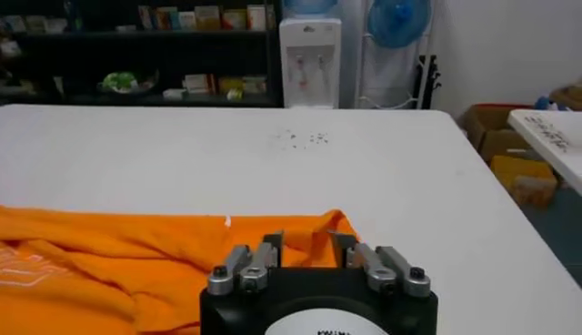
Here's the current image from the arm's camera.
The surface at [389, 37] lies at roughly 4.5 ft from the camera.
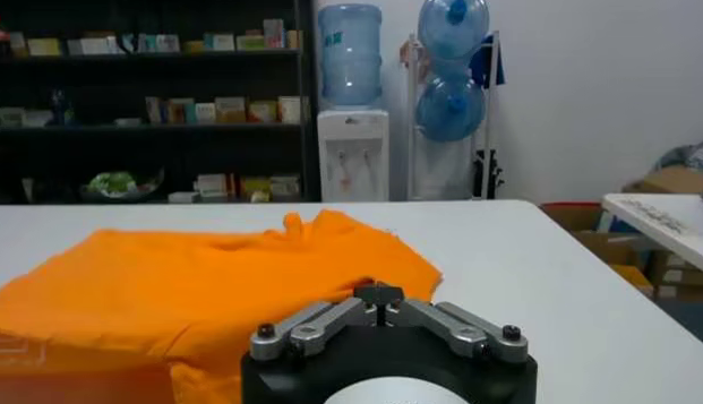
The surface at [500, 233] lies at roughly 1.9 ft from the camera.
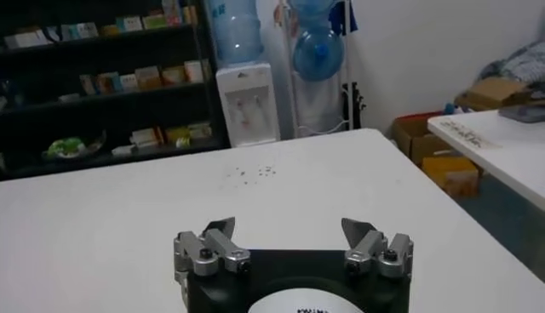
The surface at [261, 48] lies at roughly 5.1 ft from the camera.
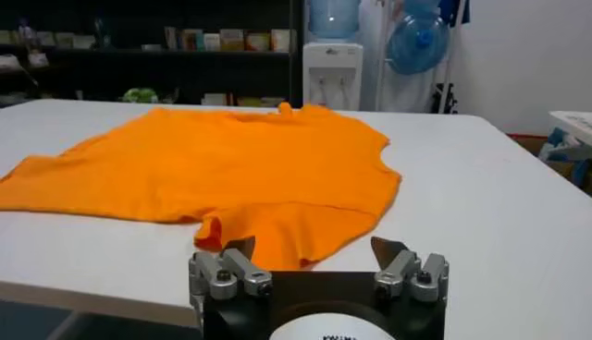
The surface at [28, 201] lies at roughly 1.2 ft from the camera.
